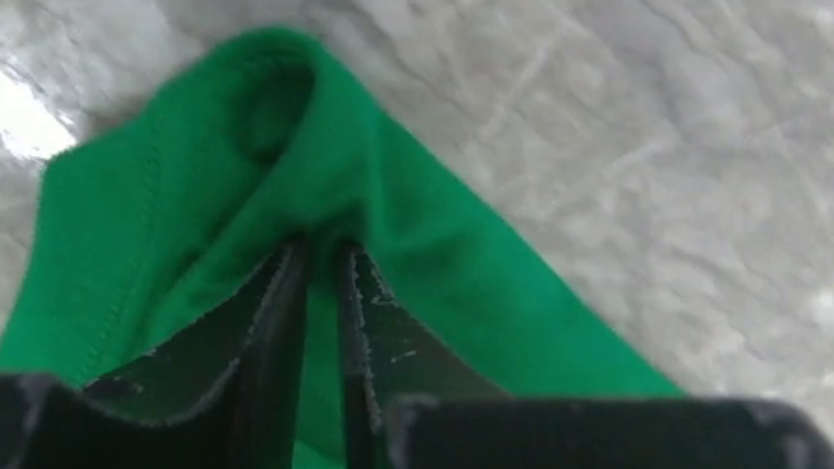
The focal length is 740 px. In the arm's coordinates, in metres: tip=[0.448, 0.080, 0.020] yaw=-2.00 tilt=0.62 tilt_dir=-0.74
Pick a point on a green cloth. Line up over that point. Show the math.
Green cloth: pixel (258, 147)
Spot straight below the gripper: (314, 240)
Error right in the picture ≈ -0.011 m
Error up in the picture ≈ 0.021 m
Picture right, in the arm's axes = (cos(yaw), sin(yaw)) = (cos(-2.00), sin(-2.00)) = (-0.416, -0.909)
Picture up, in the arm's axes = (-sin(yaw), cos(yaw)) = (0.909, -0.416)
Move = error right · picture right + error up · picture up = -0.011 · (-0.416, -0.909) + 0.021 · (0.909, -0.416) = (0.024, 0.001) m
New position = tip + move = (0.448, 0.080) + (0.024, 0.001) = (0.472, 0.081) m
Length of the move = √(0.024² + 0.001²) = 0.024 m
Lined up already (within 0.02 m)? 0.024 ≥ 0.02, so no
